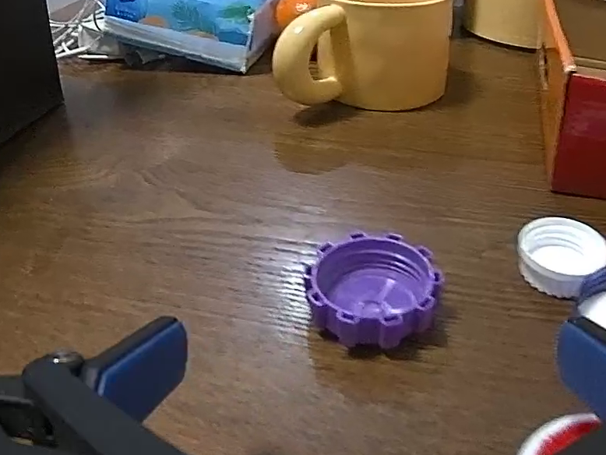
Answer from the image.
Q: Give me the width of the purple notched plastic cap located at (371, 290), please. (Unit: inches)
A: About 2.0 inches.
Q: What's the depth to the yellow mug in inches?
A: About 14.7 inches.
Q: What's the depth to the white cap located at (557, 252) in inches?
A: About 9.9 inches.
